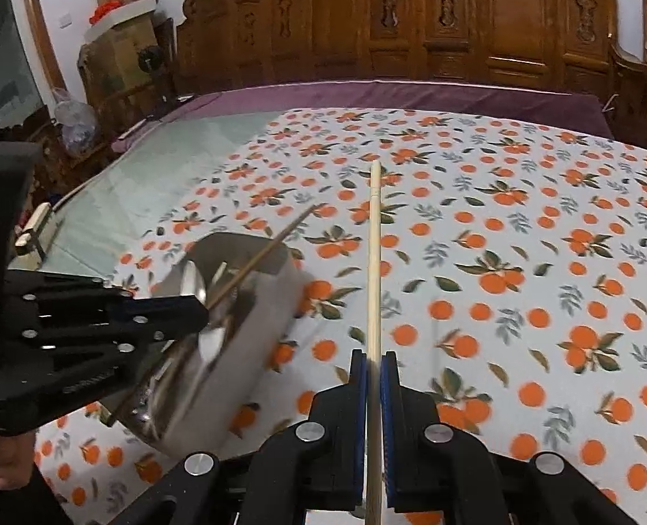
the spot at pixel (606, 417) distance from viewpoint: 18 centimeters
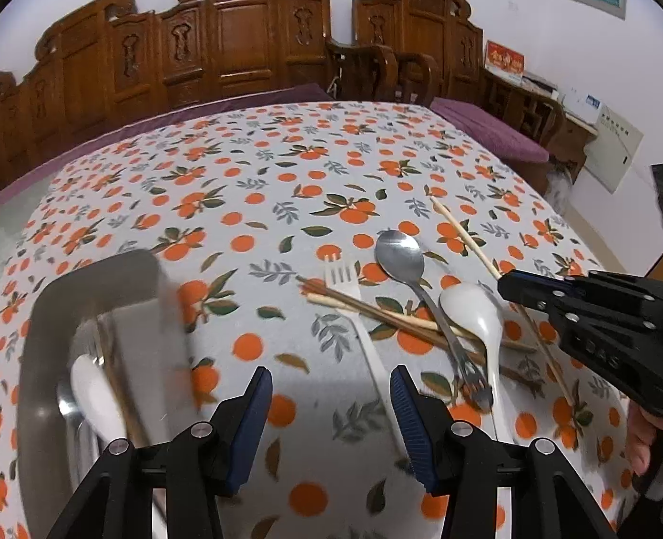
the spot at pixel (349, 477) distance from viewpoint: 13 centimeters
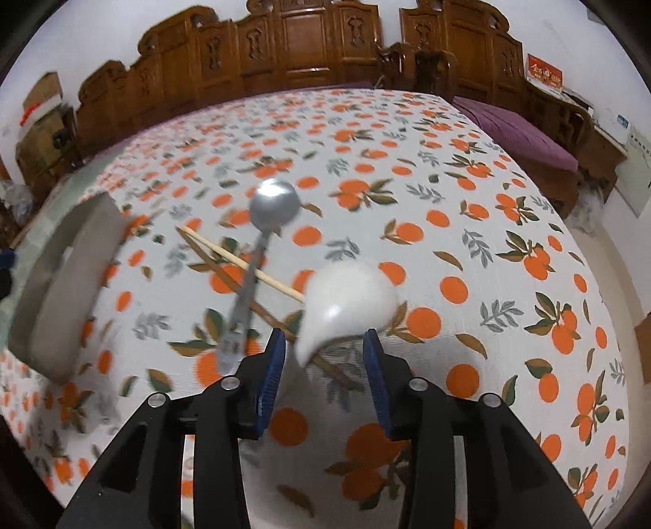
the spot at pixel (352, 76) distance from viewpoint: 88 centimeters
